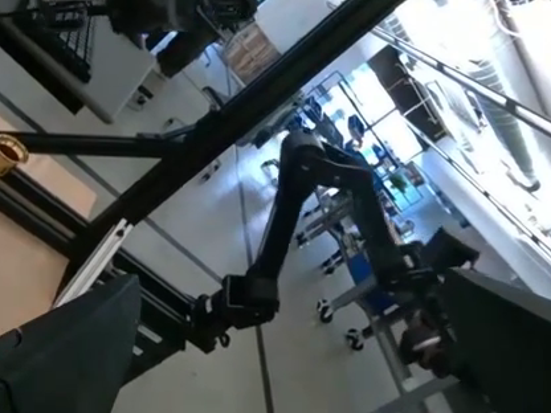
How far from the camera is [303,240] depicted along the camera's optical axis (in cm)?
499.1

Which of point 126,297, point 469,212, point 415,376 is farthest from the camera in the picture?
point 469,212

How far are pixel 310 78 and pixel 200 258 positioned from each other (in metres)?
2.584

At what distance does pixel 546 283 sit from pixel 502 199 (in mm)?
969

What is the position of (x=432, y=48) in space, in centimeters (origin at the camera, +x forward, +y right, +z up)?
(445.3, 158.6, 160.8)

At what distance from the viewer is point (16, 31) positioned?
71.3 cm

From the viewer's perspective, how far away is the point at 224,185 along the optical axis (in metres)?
4.415

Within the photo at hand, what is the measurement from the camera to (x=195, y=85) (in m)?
4.250

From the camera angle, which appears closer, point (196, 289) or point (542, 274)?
point (196, 289)

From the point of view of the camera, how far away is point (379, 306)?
4.268 m

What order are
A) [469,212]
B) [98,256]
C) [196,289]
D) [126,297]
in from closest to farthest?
1. [126,297]
2. [98,256]
3. [196,289]
4. [469,212]

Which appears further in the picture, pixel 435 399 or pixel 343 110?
pixel 343 110

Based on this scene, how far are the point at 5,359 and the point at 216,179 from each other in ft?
14.182

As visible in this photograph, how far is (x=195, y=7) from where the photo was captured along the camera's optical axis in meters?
0.369

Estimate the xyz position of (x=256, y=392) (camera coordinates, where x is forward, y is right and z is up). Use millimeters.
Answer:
(2451, -114, -1072)

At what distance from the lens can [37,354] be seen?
6.4 cm

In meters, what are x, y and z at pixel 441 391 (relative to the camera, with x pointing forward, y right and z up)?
(3.160, 1.202, -1.344)

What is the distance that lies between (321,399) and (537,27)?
11.740 ft

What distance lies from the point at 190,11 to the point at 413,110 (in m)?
4.840

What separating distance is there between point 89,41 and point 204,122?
23.74 inches

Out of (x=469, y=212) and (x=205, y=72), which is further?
(x=469, y=212)

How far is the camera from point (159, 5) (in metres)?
0.318

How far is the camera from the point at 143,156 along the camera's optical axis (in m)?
0.521
